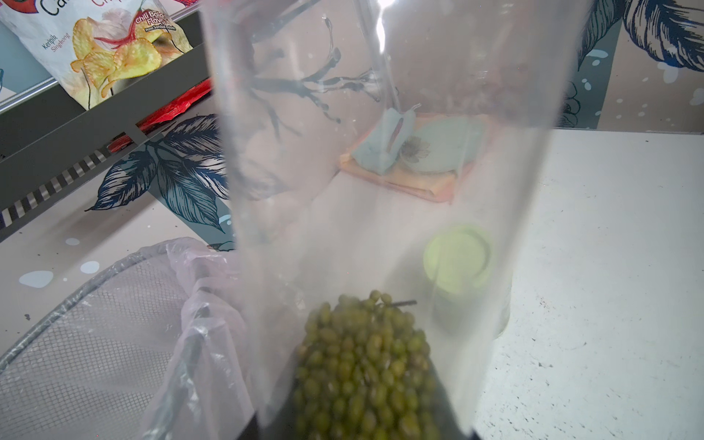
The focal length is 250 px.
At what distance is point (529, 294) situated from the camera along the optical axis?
0.329 metres

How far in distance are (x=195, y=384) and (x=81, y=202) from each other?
1.629ft

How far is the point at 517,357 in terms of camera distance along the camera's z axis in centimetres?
29.1

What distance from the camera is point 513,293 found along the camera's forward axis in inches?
13.14

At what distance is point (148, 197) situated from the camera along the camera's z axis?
0.480m

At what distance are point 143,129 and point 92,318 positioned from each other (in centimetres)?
22.3

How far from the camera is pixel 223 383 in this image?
0.435 feet

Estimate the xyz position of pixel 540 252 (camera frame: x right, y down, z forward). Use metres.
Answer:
(0.275, 0.050, 0.358)

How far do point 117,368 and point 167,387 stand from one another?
0.717 ft

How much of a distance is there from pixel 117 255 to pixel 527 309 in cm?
69.0

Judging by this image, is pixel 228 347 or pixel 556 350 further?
pixel 556 350

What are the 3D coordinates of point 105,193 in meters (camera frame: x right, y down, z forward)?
(-0.435, -0.036, 0.439)

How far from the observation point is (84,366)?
9.22 inches

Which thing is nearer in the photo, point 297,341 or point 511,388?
point 297,341

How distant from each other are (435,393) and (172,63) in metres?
0.426

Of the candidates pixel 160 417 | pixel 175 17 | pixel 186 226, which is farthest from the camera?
pixel 186 226

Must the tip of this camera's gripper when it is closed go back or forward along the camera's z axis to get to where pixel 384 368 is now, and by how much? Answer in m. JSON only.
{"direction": "back", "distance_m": 0.042}

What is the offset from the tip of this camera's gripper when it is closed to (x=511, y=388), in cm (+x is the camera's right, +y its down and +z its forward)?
(17.9, 13.1, 18.0)

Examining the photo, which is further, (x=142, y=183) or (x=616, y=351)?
(x=142, y=183)

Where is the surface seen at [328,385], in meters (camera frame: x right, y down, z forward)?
(-0.004, 0.033, 0.051)

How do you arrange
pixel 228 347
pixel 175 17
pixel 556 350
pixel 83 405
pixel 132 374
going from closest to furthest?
pixel 228 347 → pixel 83 405 → pixel 132 374 → pixel 556 350 → pixel 175 17

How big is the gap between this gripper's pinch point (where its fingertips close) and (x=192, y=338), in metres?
0.092

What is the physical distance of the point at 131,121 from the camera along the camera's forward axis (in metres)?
0.314

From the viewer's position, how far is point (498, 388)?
11.01 inches

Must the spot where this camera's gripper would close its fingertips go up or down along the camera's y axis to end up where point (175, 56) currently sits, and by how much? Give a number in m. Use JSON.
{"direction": "up", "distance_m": 0.255}

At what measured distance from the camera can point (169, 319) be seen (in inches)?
10.45
